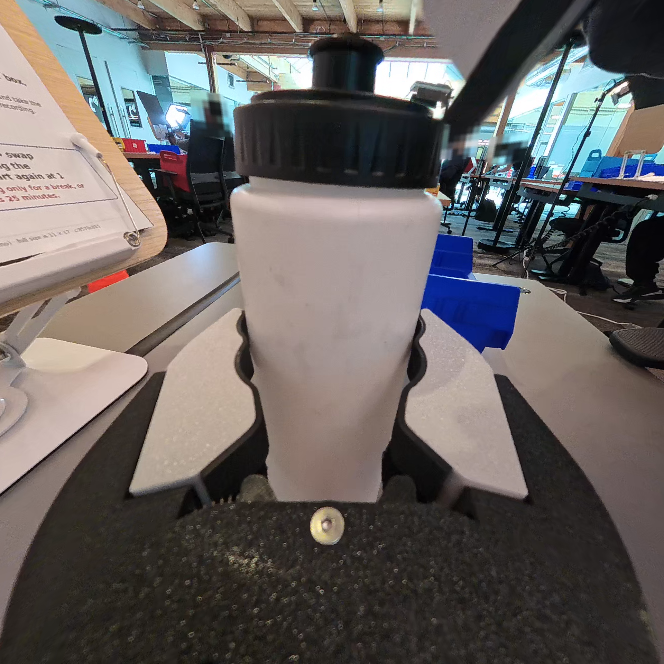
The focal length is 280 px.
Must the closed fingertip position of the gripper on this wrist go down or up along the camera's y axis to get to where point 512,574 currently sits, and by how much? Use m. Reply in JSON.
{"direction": "down", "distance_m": 0.048}

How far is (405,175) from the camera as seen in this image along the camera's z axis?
0.069 meters

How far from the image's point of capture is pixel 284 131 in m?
0.064

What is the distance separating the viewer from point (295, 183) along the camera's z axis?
70 mm

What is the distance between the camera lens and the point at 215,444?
0.067 metres

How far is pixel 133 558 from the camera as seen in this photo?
0.046 m

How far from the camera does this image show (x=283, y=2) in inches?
192.89

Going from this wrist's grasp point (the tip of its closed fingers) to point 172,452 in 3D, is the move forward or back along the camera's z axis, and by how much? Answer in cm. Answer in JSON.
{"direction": "back", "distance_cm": 7.8}

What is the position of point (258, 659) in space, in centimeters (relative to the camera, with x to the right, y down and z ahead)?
(-1.0, 4.3, 3.6)

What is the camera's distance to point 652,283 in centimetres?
222.1

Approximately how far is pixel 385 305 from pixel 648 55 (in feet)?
0.559

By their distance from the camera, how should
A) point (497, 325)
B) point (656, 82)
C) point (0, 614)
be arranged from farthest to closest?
1. point (656, 82)
2. point (497, 325)
3. point (0, 614)

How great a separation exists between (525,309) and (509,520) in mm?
510

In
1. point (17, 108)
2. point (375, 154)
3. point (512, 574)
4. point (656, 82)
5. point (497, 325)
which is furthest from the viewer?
point (656, 82)

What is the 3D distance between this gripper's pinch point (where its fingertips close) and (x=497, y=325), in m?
0.231

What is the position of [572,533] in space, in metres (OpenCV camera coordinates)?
(0.044, 0.037, 0.051)

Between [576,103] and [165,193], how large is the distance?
20.511 feet

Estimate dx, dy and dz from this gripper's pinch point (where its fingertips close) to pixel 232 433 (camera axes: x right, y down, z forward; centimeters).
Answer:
(-2.3, 3.5, -7.4)

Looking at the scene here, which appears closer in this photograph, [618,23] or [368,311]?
[368,311]

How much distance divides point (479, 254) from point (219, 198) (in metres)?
2.978

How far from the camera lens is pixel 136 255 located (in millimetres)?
234

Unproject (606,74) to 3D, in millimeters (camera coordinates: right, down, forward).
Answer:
(4216, -3961, 4286)

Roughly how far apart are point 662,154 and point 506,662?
518.3 centimetres

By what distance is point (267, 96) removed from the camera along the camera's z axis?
0.066 m

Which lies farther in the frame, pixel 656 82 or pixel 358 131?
pixel 656 82

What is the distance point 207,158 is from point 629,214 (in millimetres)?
3633

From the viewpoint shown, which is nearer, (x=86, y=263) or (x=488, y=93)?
(x=488, y=93)
